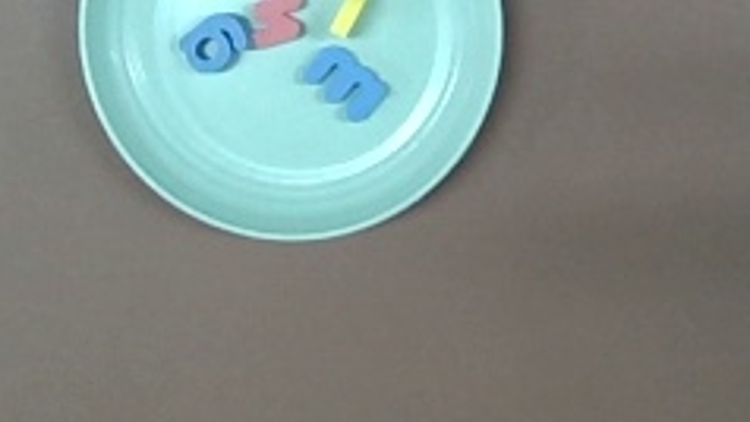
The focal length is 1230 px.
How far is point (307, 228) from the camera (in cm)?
58.8
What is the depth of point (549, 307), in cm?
61.3
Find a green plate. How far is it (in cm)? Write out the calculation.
Pixel: (253, 143)
Endpoints: (80, 28), (502, 28)
Size in the image = 502 - 80 = 422 px
Actual size ≈ 20.0 cm
Distance = focal length · actual size / size in the image = 1230 · 20.0 / 422 = 58.3 cm
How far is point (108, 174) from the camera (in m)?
0.607
